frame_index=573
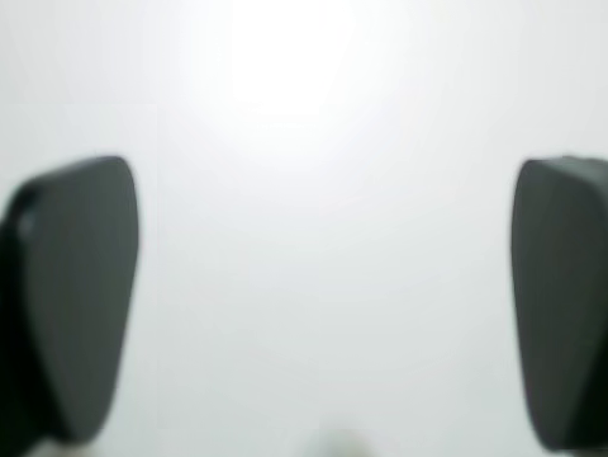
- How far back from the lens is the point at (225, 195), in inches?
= 7.2
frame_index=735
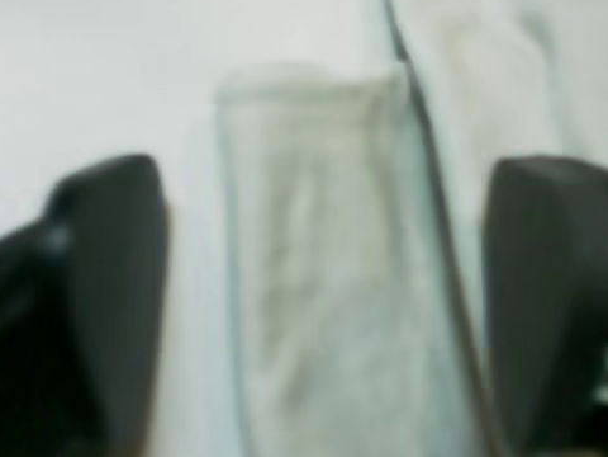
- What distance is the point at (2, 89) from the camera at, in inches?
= 4.0
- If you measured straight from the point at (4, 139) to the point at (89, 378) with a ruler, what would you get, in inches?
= 1.6
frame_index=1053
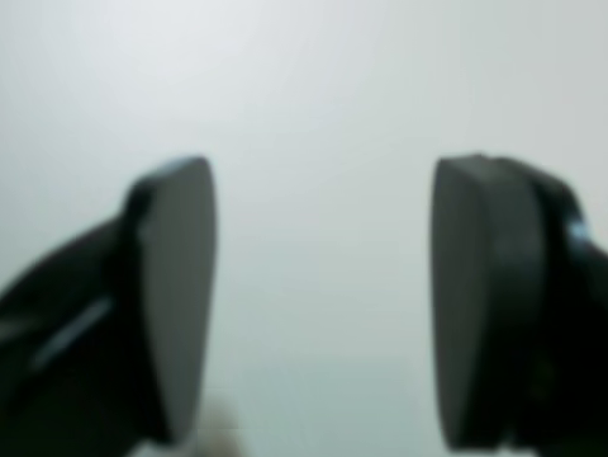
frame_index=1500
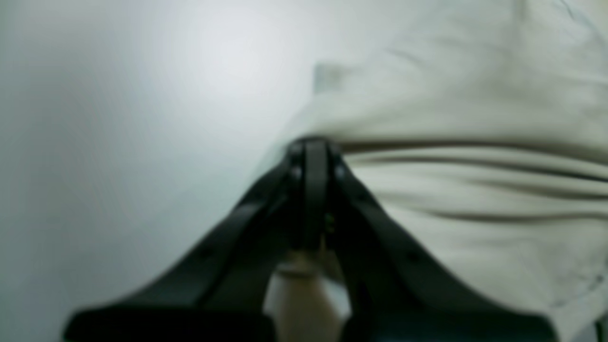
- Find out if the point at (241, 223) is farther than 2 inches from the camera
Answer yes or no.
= yes
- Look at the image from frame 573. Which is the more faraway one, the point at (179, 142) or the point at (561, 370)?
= point at (179, 142)
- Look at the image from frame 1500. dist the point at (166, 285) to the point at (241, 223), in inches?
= 0.9
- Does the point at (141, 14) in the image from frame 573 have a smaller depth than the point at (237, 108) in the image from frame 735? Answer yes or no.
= no
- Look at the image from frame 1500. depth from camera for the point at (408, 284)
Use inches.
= 2.2
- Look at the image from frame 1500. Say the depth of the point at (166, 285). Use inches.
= 2.1
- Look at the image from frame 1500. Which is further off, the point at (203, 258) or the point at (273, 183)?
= point at (273, 183)
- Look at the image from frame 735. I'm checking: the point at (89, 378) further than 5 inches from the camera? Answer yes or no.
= no
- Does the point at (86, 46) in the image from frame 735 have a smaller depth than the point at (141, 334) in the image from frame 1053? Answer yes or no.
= no
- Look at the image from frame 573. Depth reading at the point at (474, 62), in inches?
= 8.1
